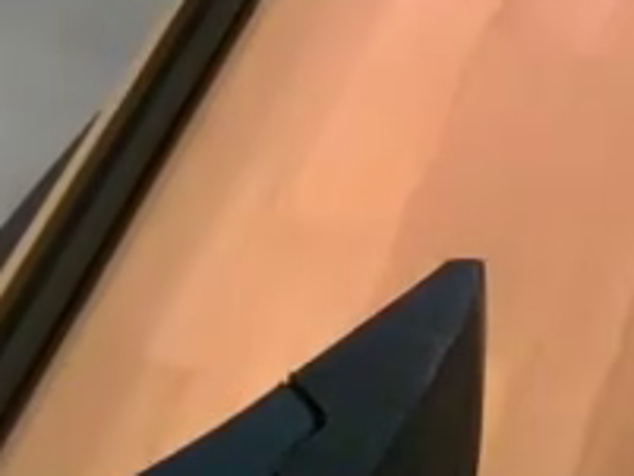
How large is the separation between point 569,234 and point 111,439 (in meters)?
0.179

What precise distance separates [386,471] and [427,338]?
0.77 inches

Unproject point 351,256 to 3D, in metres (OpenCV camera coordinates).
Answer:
(0.015, 0.007, 0.395)

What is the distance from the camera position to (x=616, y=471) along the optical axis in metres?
0.348

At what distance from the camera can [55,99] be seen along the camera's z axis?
59.13 inches

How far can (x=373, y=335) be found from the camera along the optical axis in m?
0.085

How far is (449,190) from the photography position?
0.400 meters

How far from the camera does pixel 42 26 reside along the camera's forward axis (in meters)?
1.560

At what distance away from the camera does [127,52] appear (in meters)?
1.514

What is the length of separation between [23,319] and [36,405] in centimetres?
3.0

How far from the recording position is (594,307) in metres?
0.372

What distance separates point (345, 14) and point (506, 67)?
7.4 centimetres

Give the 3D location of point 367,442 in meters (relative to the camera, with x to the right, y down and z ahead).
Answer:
(0.004, 0.013, 0.068)

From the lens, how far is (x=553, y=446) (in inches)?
13.99

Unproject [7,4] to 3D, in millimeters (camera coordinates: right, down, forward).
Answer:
(-446, -348, 1588)

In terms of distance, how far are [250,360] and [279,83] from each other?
117 millimetres

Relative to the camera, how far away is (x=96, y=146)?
1.354 ft

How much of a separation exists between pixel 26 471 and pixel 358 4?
22.0cm
